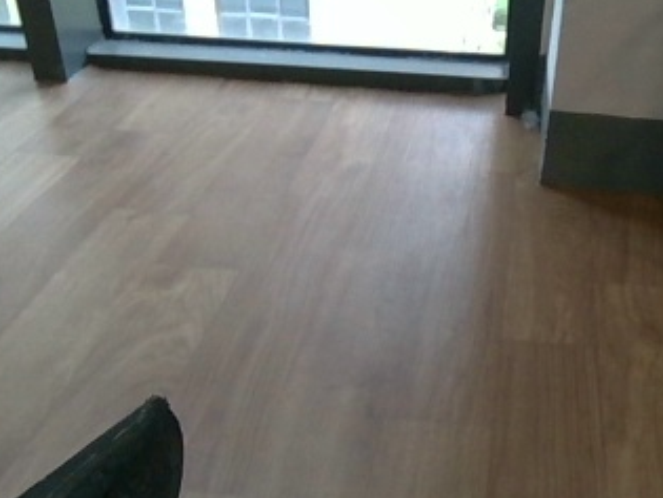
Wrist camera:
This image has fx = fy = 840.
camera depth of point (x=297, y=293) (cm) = 101.8
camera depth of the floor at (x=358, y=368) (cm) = 89.0
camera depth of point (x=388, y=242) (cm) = 110.0
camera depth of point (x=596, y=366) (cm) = 86.3
